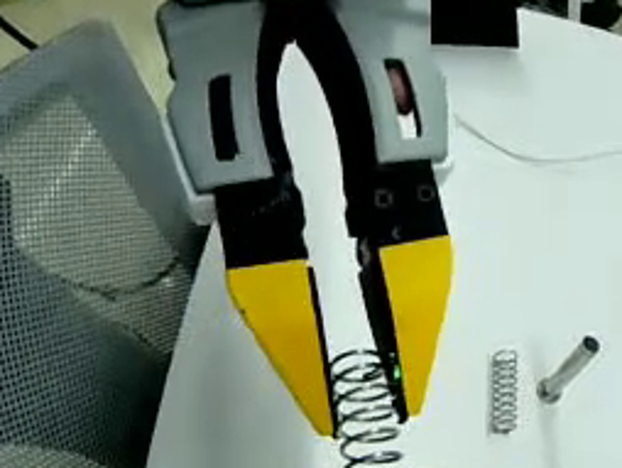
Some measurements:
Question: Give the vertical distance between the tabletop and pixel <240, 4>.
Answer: Measured up from the tabletop, pixel <240, 4> is at 20.9 cm.

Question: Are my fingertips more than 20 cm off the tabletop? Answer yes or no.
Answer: no

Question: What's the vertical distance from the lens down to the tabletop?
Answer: The lens's height over the tabletop is 27.0 cm.

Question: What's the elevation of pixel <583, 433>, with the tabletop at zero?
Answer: Measured up from the tabletop, pixel <583, 433> is at 0.0 cm.

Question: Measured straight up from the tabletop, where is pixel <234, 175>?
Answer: Measured up from the tabletop, pixel <234, 175> is at 18.0 cm.

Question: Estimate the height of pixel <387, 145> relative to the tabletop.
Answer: Measured up from the tabletop, pixel <387, 145> is at 18.7 cm.

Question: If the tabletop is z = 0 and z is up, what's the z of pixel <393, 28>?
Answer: Pixel <393, 28> is 20.6 cm above the tabletop.

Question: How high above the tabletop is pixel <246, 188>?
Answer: Relative to the tabletop, the height of pixel <246, 188> is 17.8 cm.

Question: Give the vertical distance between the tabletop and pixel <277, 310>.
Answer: Measured up from the tabletop, pixel <277, 310> is at 16.2 cm.

